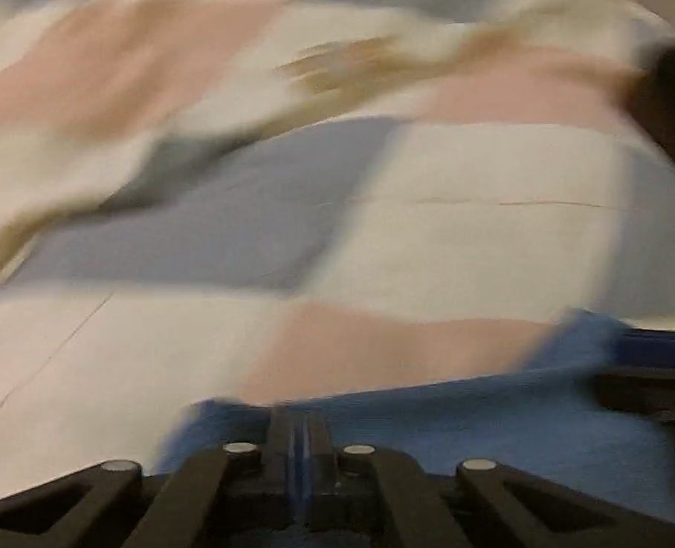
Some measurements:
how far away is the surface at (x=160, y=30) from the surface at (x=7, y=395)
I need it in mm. approx. 236 millimetres
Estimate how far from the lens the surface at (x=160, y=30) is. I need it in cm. approx. 30.1 centimetres
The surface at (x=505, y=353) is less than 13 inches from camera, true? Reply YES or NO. YES
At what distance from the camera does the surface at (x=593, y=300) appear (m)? approx. 0.238 metres
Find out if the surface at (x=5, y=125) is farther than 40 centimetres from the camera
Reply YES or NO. NO
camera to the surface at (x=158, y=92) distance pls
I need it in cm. approx. 27.7 centimetres
